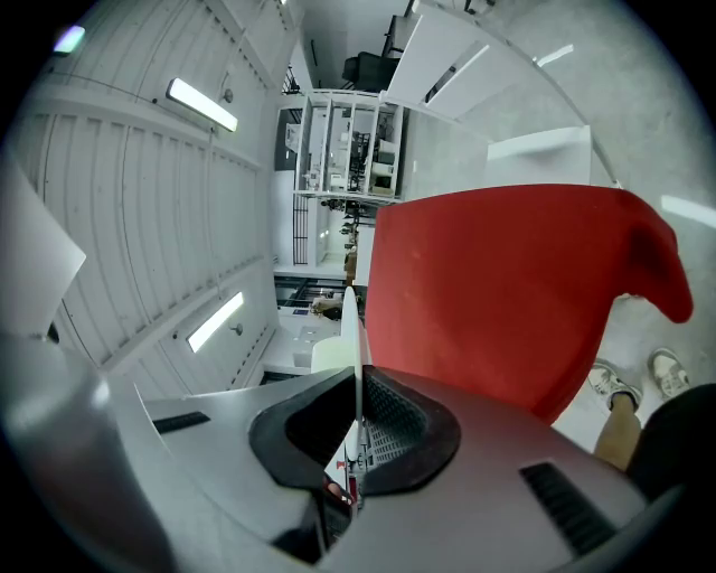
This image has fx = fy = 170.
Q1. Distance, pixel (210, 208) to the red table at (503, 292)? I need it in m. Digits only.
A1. 2.99

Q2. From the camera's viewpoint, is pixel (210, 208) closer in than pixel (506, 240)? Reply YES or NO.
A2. NO.

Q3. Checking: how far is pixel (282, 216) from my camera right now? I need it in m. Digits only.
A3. 5.96

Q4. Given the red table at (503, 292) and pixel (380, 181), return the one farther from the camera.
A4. pixel (380, 181)

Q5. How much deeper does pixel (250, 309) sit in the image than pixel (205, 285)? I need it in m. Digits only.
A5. 1.33

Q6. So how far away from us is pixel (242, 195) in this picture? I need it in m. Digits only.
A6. 2.50

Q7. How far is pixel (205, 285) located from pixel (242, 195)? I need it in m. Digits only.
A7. 1.79

